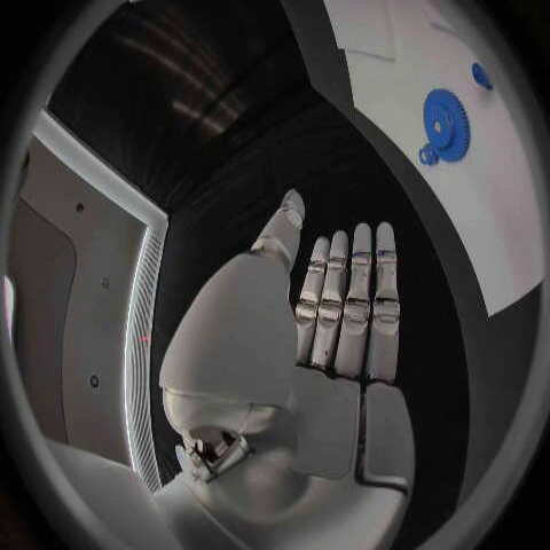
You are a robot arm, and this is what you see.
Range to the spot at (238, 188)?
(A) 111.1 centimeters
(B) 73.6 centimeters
(A) 111.1 centimeters

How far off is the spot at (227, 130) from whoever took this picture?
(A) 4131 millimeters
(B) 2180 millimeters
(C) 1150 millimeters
(C) 1150 millimeters

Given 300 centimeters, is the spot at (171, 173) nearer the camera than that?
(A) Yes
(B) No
(A) Yes

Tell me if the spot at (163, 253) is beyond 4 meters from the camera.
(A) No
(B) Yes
(A) No

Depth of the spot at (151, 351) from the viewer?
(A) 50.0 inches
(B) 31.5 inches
(A) 50.0 inches

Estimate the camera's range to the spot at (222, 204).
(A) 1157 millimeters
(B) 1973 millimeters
(A) 1157 millimeters

